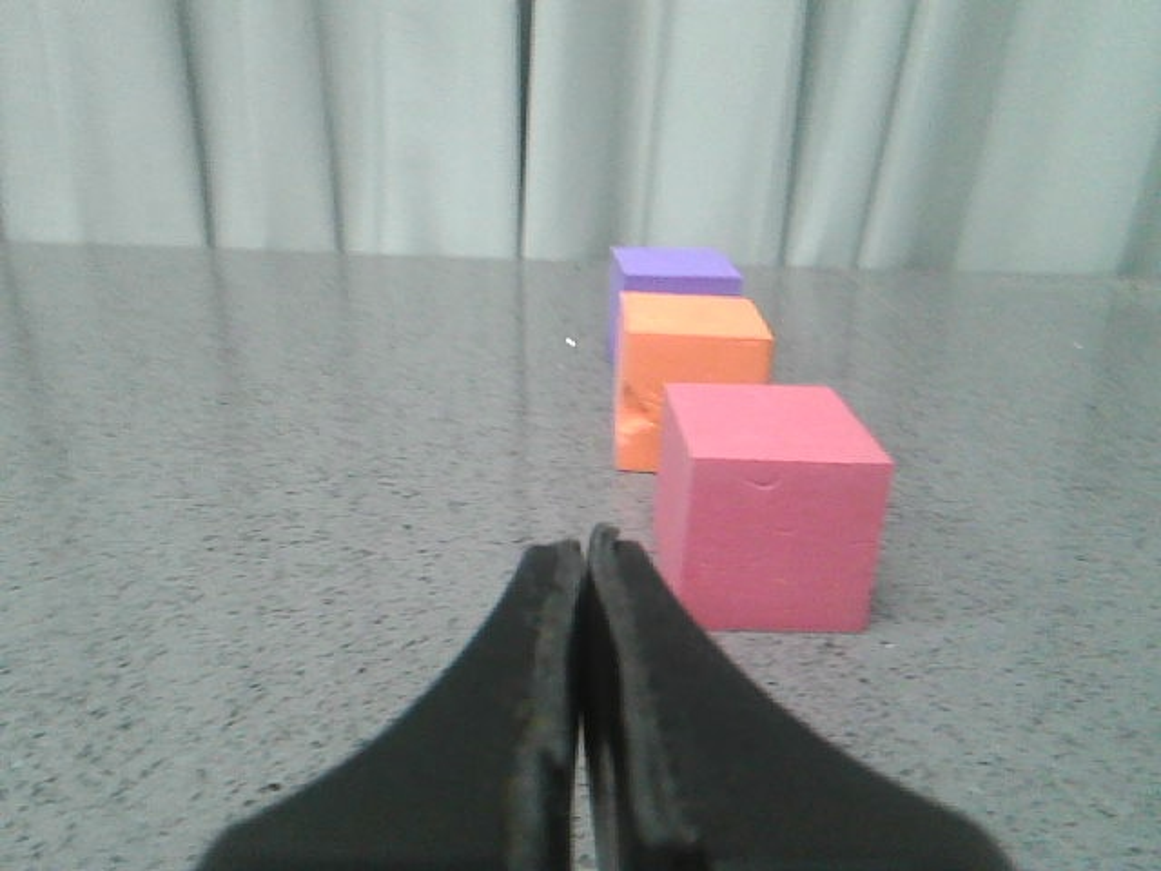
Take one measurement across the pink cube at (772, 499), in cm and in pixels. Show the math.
True span ≈ 8.1 cm
Edge pixels: (770, 628), (775, 385)
Span in the image = √((775 − 770)² + (628 − 385)²) = 243 px
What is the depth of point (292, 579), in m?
0.294
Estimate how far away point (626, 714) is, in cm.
7.9
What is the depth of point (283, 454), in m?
0.379
